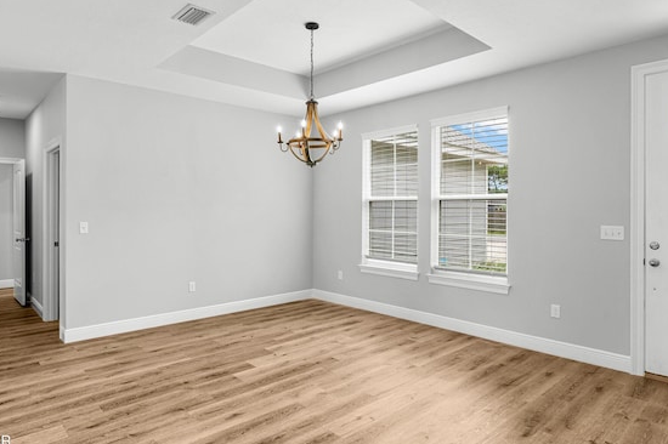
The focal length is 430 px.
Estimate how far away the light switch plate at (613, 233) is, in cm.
365.0
